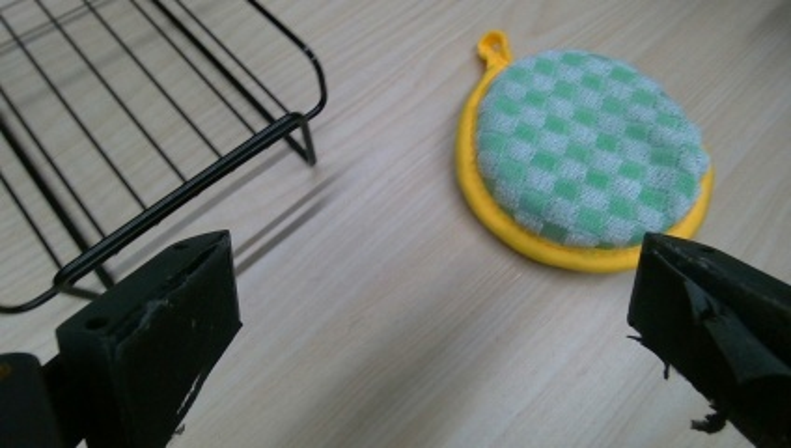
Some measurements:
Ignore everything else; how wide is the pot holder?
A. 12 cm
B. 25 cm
A

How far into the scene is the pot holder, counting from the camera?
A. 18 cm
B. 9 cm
A

